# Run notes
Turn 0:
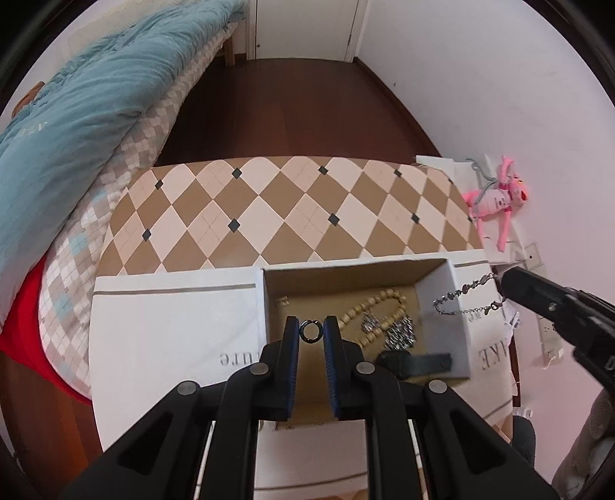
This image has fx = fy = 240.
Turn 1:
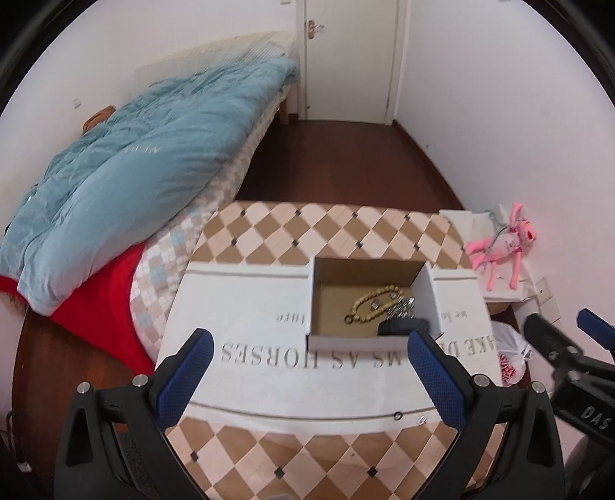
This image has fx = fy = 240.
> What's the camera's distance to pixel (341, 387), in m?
Approximately 0.288 metres.
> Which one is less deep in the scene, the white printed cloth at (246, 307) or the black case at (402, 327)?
The closer one is the black case.
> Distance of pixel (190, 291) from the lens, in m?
Its depth is about 0.376 metres.
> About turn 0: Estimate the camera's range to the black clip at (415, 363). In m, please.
Maybe 0.179 metres.
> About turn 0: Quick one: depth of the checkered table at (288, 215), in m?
Looks like 0.281 metres.
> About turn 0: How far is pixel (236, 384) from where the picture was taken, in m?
Roughly 0.071 metres from the viewpoint.
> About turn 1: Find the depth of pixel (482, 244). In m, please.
It's about 0.744 metres away.
